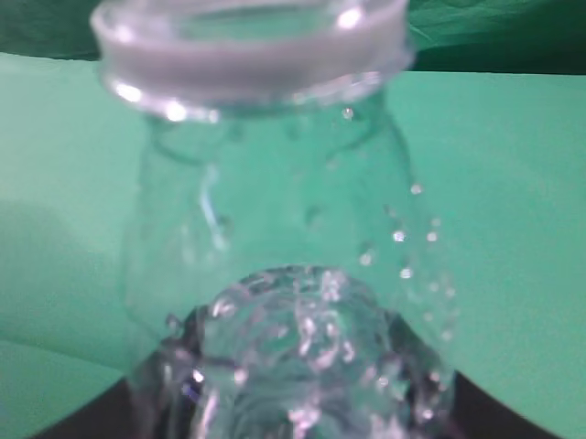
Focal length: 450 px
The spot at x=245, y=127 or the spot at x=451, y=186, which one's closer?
The spot at x=451, y=186.
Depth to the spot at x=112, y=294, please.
23.7 cm.
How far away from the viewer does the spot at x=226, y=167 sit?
32.6 cm.
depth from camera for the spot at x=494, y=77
38.8 cm.
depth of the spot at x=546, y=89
35.9 cm.
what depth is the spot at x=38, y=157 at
36.2 cm.
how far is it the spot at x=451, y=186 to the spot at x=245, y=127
17.6 cm.
